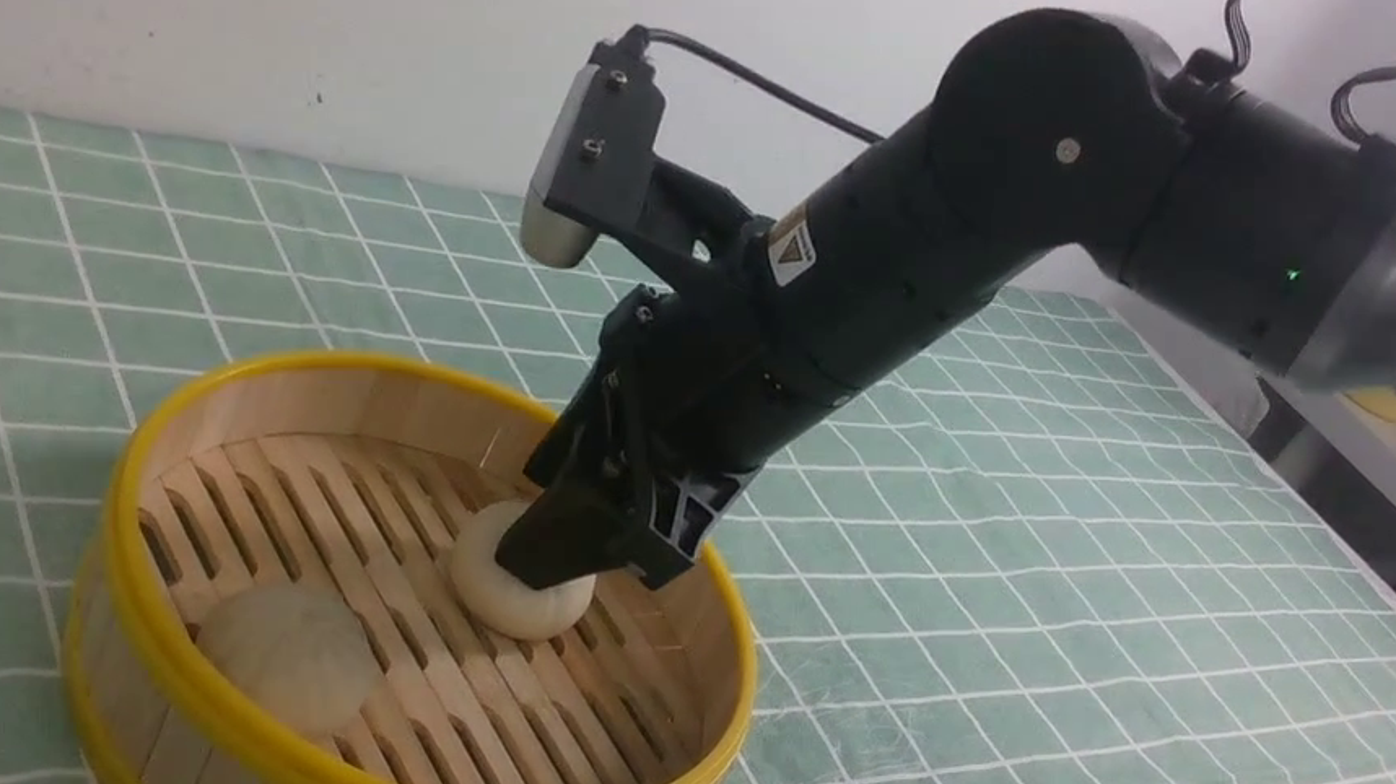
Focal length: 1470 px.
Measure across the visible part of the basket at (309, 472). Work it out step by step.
Actual span ≈ 19.5 cm
Opposite edges: (92, 551), (720, 774)
Apparent span = √((720 - 92)² + (774 - 551)²) = 666 px
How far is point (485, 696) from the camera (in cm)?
48.8
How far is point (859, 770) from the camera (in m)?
0.60
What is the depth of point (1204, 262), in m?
0.39
